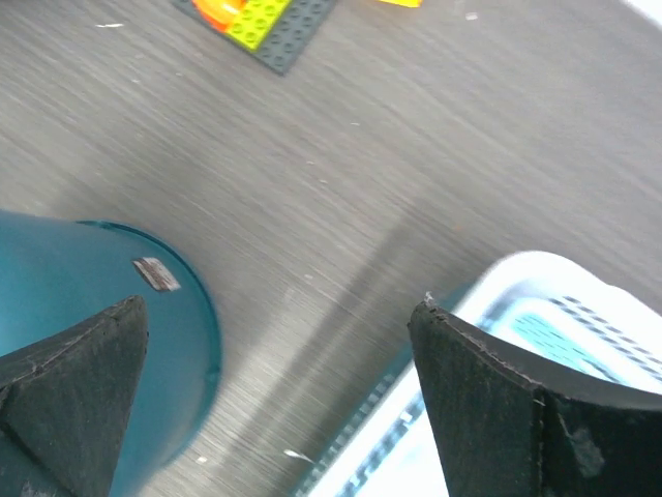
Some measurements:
Q1. depth of the spot at pixel 328,307
Give it in millimeters.
A1. Roughly 420 mm

Q2. I need the actual distance from the spot at pixel 328,307 to the spot at pixel 503,430, not the on-screen one. Give it in millimeters.
A2. Roughly 333 mm

Q3. Quick check: how far is the spot at pixel 295,110 from the spot at pixel 11,50 in millimeters?
A3. Roughly 279 mm

Q4. In this picture, how far from the camera is the spot at pixel 503,430 in millimeters?
A4. Roughly 89 mm

Q5. Looking at this photo, what's the depth of the spot at pixel 295,110 in millimeters?
A5. Roughly 429 mm

Q6. Compute the depth of the spot at pixel 416,189 in camera coordinates. Give it in millimeters.
A6. Roughly 439 mm

Q7. distance from camera to the spot at pixel 11,50 in millimeters?
A7. Roughly 400 mm

Q8. Looking at this photo, what's the depth of the spot at pixel 392,80 in millimeters?
A8. Roughly 443 mm

